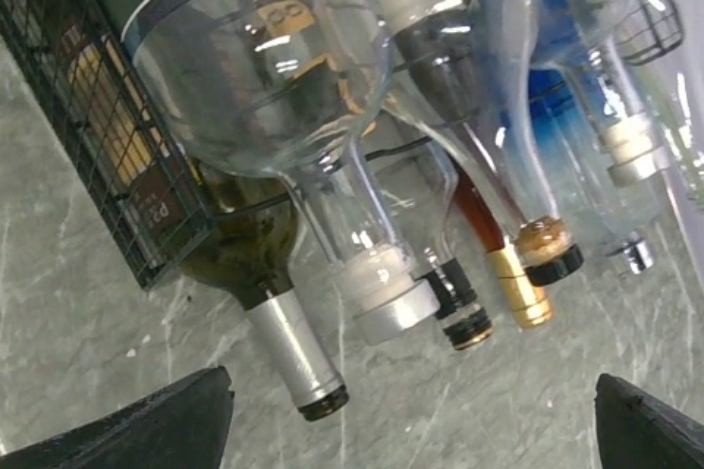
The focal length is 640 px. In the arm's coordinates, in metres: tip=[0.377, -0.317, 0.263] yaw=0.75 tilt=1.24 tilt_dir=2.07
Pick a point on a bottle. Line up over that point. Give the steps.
Bottle: pixel (238, 263)
Going straight down, the gripper lands at: (160, 438)
Error right in the picture ≈ 0.012 m
Error up in the picture ≈ 0.083 m
Picture right, in the arm's axes = (cos(yaw), sin(yaw)) = (cos(0.75), sin(0.75)) = (0.732, 0.682)
Picture up, in the arm's axes = (-sin(yaw), cos(yaw)) = (-0.682, 0.732)
Move = error right × picture right + error up × picture up = 0.012 × (0.732, 0.682) + 0.083 × (-0.682, 0.732) = (-0.048, 0.069) m
New position = tip + move = (0.377, -0.317) + (-0.048, 0.069) = (0.329, -0.248) m
Length of the move = √((-0.048)² + 0.069²) = 0.084 m
Lined up before the move (within 0.02 m)? 0.084 ≥ 0.02, so no
